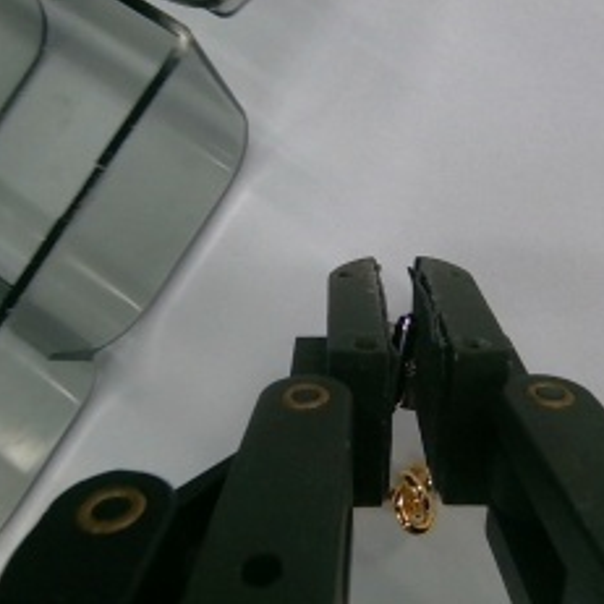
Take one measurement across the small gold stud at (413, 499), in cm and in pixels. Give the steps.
Actual size ≈ 1.2 cm
Edge pixels: (413, 466), (413, 532)
Size in pixels = 532 - 466 = 66 px
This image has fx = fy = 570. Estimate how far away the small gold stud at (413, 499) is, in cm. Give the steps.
Distance from the camera = focal length · actual size / size in pixels = 570 · 1.2 / 66 = 10.4 cm
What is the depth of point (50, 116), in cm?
13.8
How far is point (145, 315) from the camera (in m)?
0.132
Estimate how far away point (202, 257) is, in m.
0.132
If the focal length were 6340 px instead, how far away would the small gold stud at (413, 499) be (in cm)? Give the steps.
Distance from the camera = focal length · actual size / size in pixels = 6340 · 1.2 / 66 = 115.3 cm
